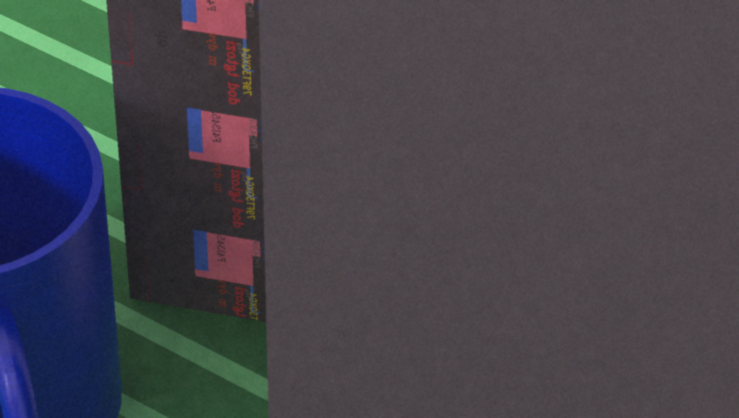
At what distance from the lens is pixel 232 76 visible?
0.765 meters

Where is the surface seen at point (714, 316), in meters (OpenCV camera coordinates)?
(0.068, 0.021, 0.487)

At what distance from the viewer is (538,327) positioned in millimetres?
524

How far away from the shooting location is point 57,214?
2.623 feet

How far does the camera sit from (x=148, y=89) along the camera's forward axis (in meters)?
0.776

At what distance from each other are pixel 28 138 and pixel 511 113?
322mm

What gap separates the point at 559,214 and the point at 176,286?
0.355 m

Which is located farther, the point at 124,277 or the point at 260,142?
the point at 124,277

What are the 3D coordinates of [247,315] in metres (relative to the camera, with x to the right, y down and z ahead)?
(-0.041, 0.036, 0.839)

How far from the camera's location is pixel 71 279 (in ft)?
2.422

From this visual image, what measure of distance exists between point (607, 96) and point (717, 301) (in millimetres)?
48

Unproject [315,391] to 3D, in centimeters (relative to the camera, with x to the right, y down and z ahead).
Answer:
(-1.3, 4.4, 59.2)

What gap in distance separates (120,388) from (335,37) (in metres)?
0.325

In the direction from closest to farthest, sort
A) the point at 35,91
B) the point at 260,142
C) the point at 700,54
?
the point at 700,54
the point at 260,142
the point at 35,91

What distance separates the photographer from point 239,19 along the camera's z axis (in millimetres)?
748

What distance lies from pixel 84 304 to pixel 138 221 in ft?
0.240

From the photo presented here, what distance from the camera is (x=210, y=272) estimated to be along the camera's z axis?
82.9 centimetres

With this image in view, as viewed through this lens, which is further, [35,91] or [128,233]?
[35,91]

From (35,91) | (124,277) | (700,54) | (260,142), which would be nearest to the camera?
(700,54)

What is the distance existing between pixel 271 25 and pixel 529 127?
2.57 inches

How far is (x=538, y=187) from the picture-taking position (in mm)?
498

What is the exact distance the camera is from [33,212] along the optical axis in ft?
2.642

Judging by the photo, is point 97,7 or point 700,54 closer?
point 700,54
